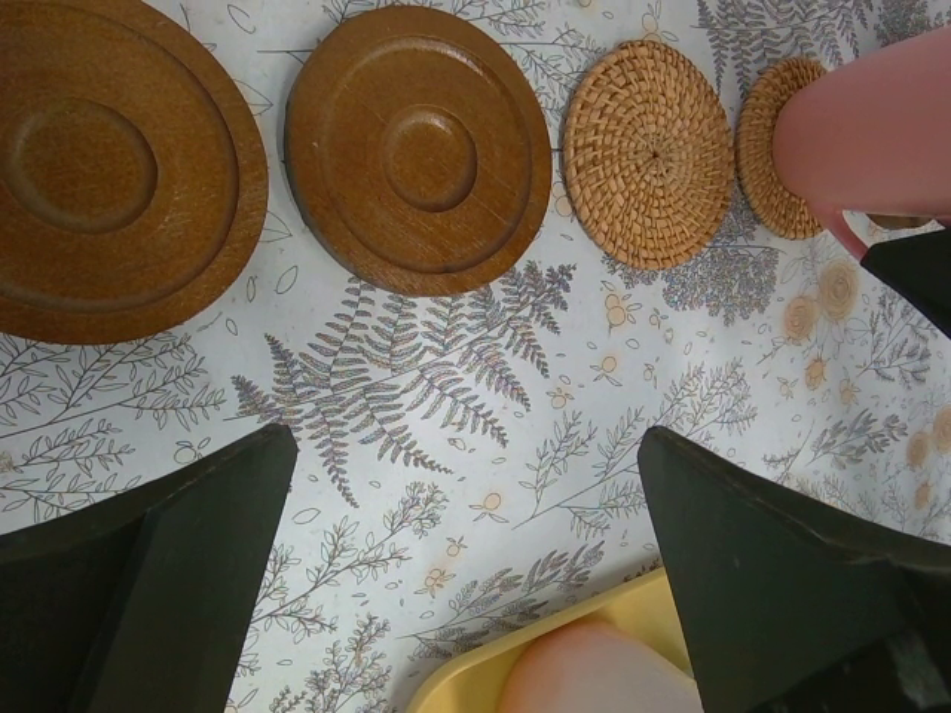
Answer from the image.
1. Can you tell me the distance from the gripper's fingers to the woven coaster at (648, 140)? Reply in plain English.
About 0.197 meters straight-line.
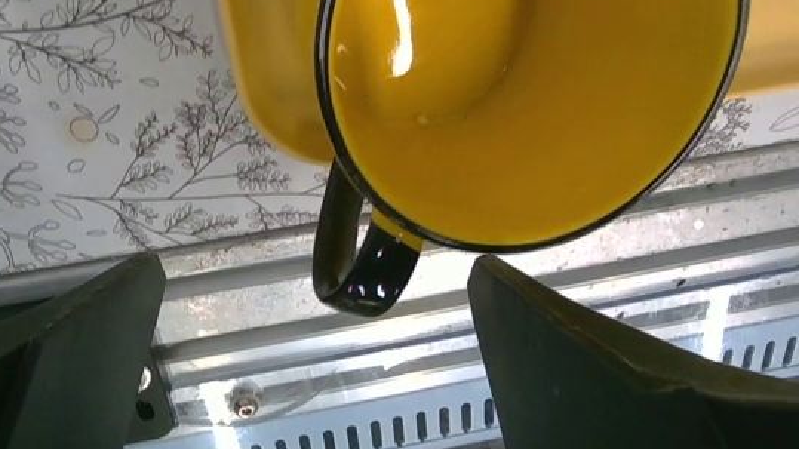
2. Can you tell me the distance from the gripper's fingers to the yellow cup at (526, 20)? Reply in plain English.
About 0.106 meters straight-line.
